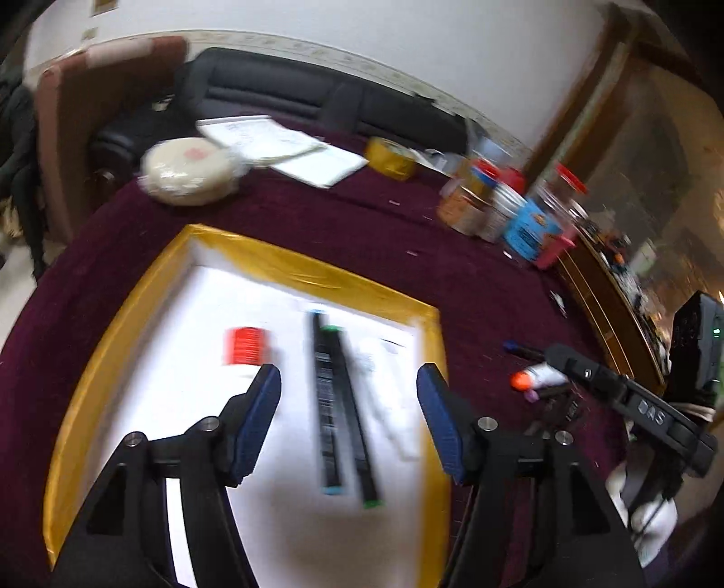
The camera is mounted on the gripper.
Operator: whether point <342, 70> is farther from the viewer than point <563, 175>
Robot: Yep.
Operator: What's the length of the vector from point <175, 101> to point <563, 175>? Answer in meters. Leave out the unit.
Robot: 1.600
Operator: distance from camera to point <512, 105>? Answer in meters. Leave out the unit.
Robot: 1.233
Operator: From the camera, how far is point <175, 101>? Answer in meters. Leave out the unit.
Robot: 0.949
Operator: I want to know how far point <209, 98> is from point <512, 105>. Answer in meters. Leave out the unit.
Robot: 1.761
Operator: Which sits further from the lens, point <176, 389> or point <525, 212>?
Robot: point <525, 212>
Operator: does point <209, 98> sit further than 0.5 metres away from the lens
Robot: Yep.
